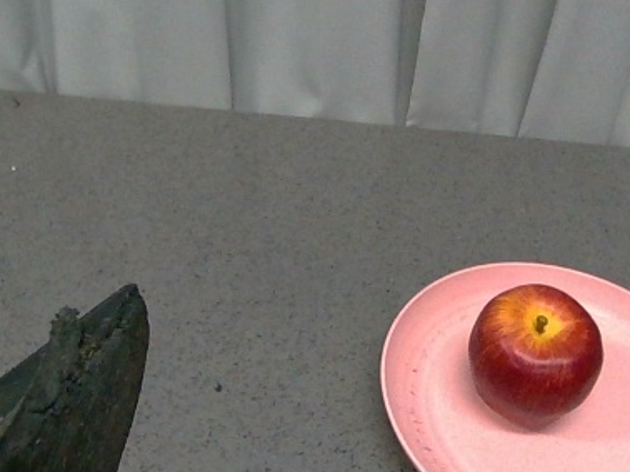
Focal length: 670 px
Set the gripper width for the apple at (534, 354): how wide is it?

approx. 7.7 cm

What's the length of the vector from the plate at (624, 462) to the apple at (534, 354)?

approx. 9.4 cm

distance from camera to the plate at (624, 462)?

approx. 40.1 cm

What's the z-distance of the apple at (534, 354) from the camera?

approx. 38.5 cm

